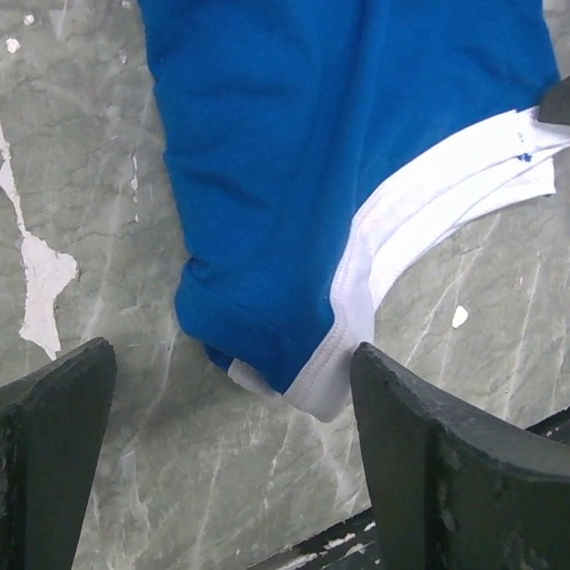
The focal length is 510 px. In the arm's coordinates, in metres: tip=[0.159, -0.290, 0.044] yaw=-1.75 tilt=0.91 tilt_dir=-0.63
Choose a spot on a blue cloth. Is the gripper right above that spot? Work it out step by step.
Blue cloth: at (314, 89)
Going straight down, the gripper lands at: (210, 339)
Error right in the picture ~ 0.030 m
Error up in the picture ~ 0.078 m
Picture right, in the arm's axes = (cos(yaw), sin(yaw)) = (cos(-1.75), sin(-1.75)) = (-0.178, -0.984)
Picture up, in the arm's axes = (-sin(yaw), cos(yaw)) = (0.984, -0.178)
Move = error right * picture right + error up * picture up = 0.030 * (-0.178, -0.984) + 0.078 * (0.984, -0.178) = (0.071, -0.043) m
New position = tip + move = (0.159, -0.290) + (0.071, -0.043) = (0.230, -0.333) m
Length of the move = sqrt(0.071**2 + (-0.043)**2) = 0.083 m
Lined up (within 0.02 m)? 0.083 >= 0.02, so no
